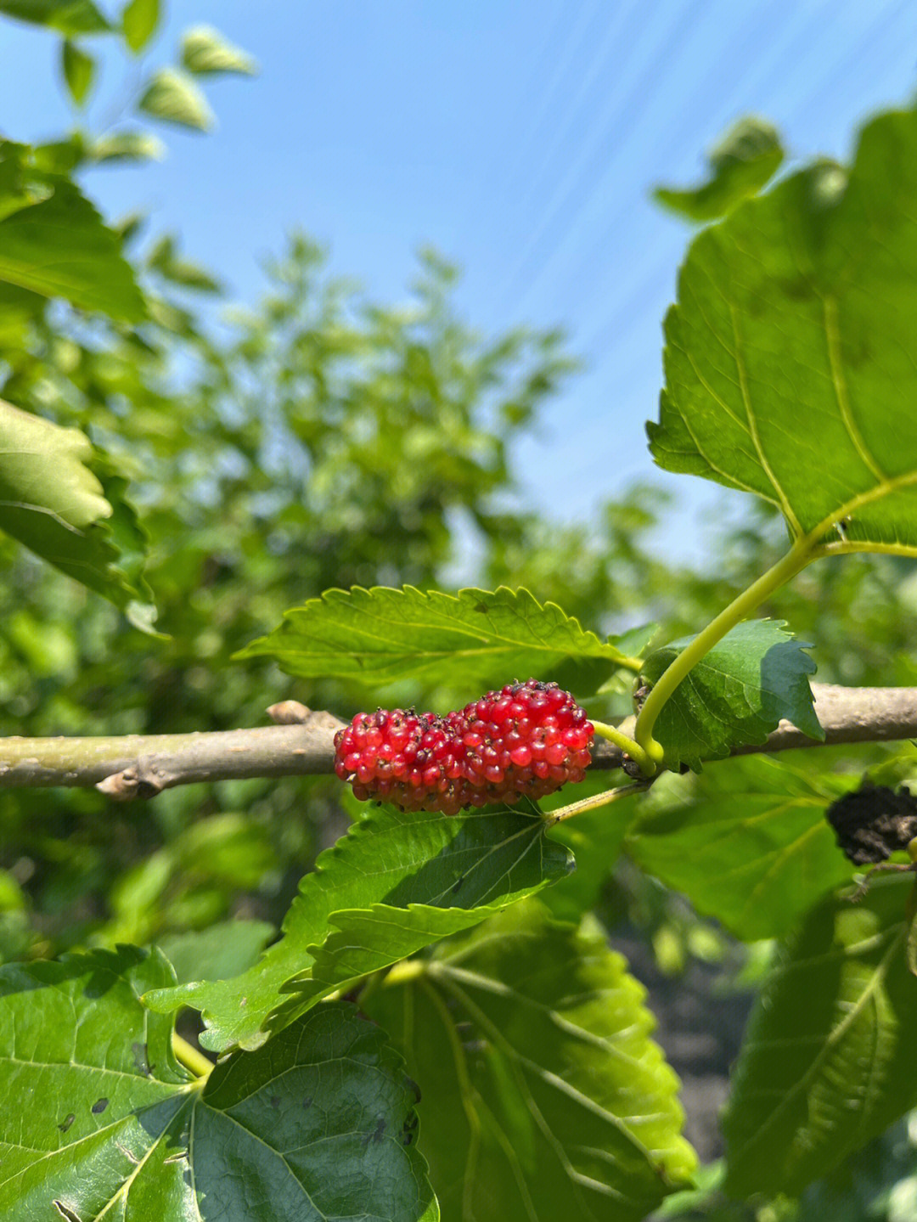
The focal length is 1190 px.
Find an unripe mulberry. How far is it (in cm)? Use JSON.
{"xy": [469, 751], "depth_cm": 11.9}
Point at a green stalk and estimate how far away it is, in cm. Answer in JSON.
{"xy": [711, 639], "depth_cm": 11.7}
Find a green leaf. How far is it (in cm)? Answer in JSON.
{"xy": [371, 880], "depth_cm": 12.1}
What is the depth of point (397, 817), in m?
0.123
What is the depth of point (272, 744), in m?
0.133
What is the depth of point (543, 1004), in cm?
15.6
